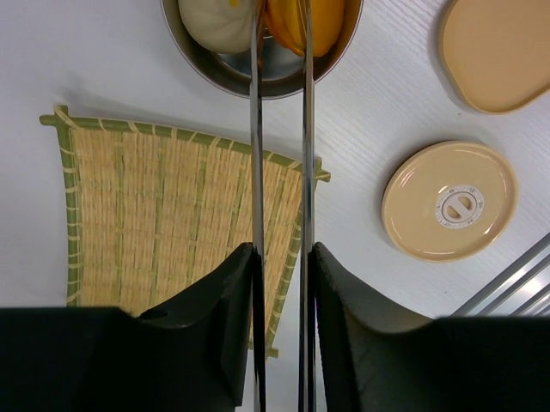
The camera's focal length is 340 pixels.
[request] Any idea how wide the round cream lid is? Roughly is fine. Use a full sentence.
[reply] To grasp the round cream lid, the gripper must open about 11 centimetres.
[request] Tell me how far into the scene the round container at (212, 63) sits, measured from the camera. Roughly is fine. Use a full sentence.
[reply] In this image, the depth of the round container at (212, 63) is roughly 23 centimetres.
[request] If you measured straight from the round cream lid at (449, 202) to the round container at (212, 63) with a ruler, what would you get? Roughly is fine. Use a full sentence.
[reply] The estimated distance from the round container at (212, 63) to the round cream lid at (449, 202) is 23 centimetres.
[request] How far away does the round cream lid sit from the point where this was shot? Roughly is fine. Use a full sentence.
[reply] The range from the camera to the round cream lid is 30 centimetres.
